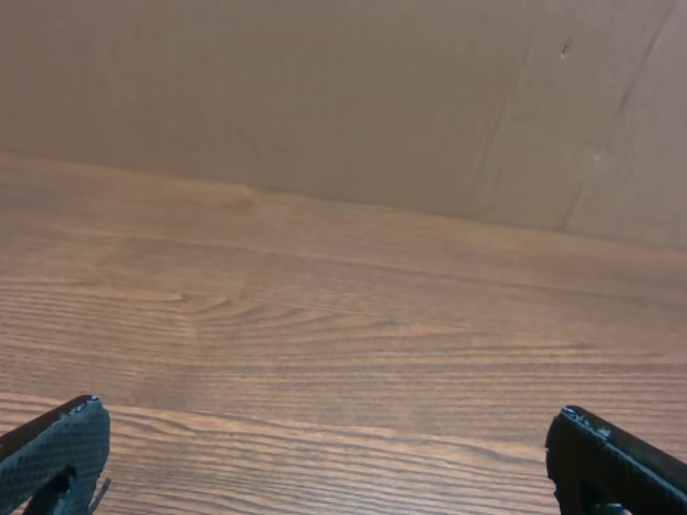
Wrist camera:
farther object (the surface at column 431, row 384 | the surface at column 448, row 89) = surface at column 448, row 89
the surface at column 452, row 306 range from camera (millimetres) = 446
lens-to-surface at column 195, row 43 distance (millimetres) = 508
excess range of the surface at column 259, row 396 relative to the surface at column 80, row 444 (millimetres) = 226
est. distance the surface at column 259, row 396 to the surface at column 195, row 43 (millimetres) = 399
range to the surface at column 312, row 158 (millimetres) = 584
